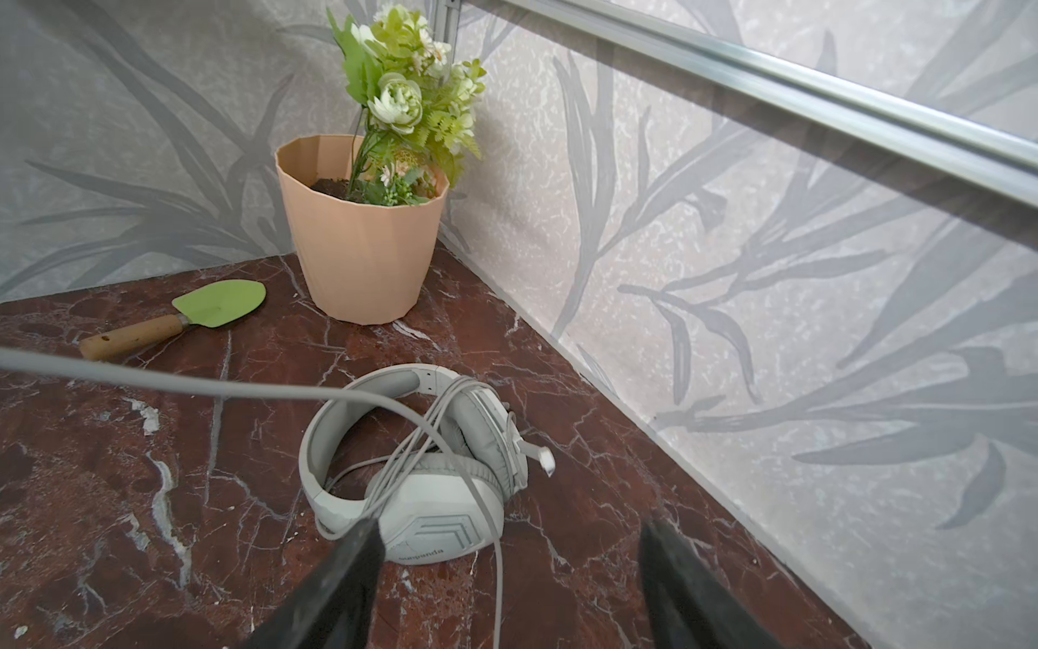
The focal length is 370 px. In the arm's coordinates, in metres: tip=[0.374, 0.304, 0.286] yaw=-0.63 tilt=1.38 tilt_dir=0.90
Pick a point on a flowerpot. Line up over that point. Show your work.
Flowerpot: pixel (358, 259)
Going straight down, the gripper lands: below the picture
Error right in the picture ~ -0.140 m
Error up in the picture ~ 0.340 m
Picture right, in the arm's axes = (cos(yaw), sin(yaw)) = (cos(-0.63), sin(-0.63)) = (0.808, -0.589)
Picture up, in the arm's axes = (-sin(yaw), cos(yaw)) = (0.589, 0.808)
Move = error right * picture right + error up * picture up = -0.140 * (0.808, -0.589) + 0.340 * (0.589, 0.808) = (0.087, 0.357) m
New position = tip + move = (0.374, 0.304) + (0.087, 0.357) = (0.461, 0.661) m
Length of the move = sqrt(0.087**2 + 0.357**2) = 0.367 m
Already lined up (within 0.02 m)? 0.367 >= 0.02, so no
